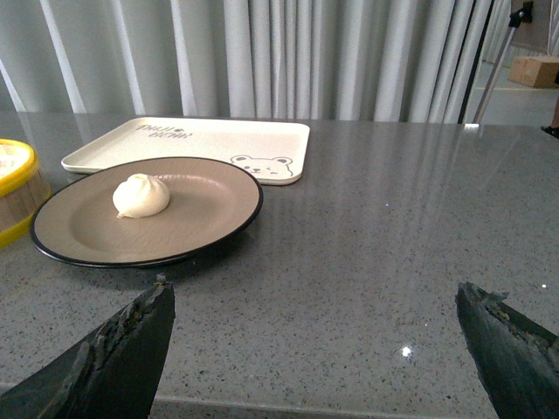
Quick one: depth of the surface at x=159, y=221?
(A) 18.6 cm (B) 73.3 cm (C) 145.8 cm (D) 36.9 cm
(D)
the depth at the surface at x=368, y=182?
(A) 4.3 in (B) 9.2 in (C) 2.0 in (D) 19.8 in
(D)
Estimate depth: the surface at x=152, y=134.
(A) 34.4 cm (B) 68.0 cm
(B)
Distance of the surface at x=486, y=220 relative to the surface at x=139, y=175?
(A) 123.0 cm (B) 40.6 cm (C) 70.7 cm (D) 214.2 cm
(B)
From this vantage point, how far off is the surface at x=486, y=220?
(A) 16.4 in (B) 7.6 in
(A)
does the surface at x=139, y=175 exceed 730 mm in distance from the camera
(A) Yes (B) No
(B)
